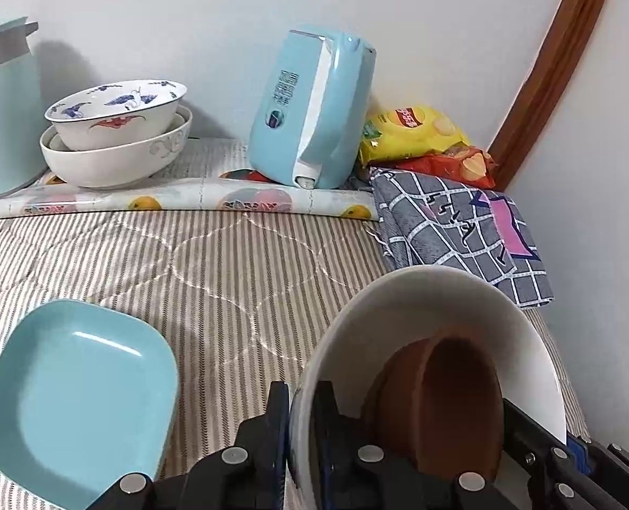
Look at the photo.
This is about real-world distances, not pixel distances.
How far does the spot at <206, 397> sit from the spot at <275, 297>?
11.4 centimetres

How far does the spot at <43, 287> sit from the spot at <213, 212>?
20.1 centimetres

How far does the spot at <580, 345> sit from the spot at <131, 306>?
65.7 centimetres

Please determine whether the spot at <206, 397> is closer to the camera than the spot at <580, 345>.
yes

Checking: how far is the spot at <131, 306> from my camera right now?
25.0 centimetres

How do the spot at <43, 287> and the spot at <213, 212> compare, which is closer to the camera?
the spot at <43, 287>

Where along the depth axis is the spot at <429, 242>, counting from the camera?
32.9 centimetres

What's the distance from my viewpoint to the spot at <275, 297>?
29.9 centimetres

